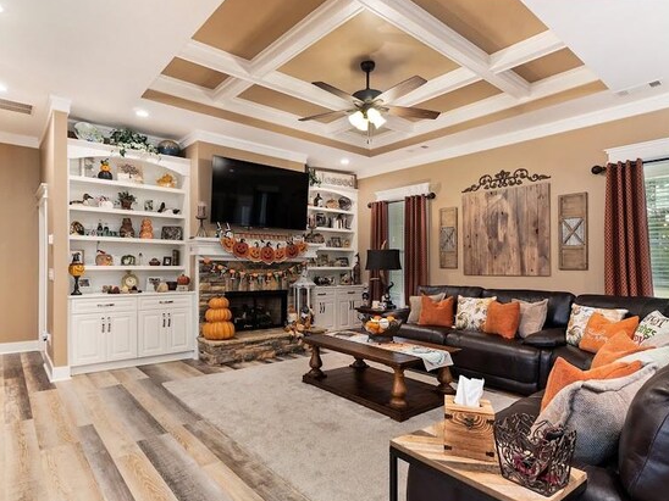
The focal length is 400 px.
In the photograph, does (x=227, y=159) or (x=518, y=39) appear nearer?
(x=518, y=39)

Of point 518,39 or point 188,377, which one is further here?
point 188,377

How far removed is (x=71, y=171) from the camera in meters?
5.08

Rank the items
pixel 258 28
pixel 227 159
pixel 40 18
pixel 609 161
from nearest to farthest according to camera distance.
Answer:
pixel 40 18 < pixel 258 28 < pixel 609 161 < pixel 227 159

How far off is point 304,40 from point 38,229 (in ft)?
16.1

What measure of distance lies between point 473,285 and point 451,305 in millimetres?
870

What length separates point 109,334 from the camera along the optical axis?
480 cm

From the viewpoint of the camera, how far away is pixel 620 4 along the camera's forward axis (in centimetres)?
266

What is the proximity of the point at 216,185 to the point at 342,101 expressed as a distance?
2.01 metres

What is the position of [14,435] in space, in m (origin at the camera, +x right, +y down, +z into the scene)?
(-2.41, 1.39, 3.00)

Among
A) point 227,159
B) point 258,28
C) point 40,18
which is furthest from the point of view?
point 227,159

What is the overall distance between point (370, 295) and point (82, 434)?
200 inches

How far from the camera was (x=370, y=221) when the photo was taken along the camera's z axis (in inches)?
300

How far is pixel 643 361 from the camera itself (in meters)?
1.84

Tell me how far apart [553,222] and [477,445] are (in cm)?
434

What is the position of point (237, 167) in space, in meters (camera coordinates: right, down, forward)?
(-1.37, -1.17, 5.68)

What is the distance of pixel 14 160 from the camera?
5697 mm

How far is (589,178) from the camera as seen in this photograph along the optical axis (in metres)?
4.74

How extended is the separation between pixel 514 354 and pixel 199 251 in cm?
400

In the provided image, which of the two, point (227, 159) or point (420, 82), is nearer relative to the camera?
point (420, 82)

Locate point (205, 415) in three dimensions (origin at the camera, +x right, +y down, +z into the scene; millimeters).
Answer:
(-1090, 1392, 3397)

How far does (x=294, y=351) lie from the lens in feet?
18.9

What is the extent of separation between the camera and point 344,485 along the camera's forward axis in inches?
93.7
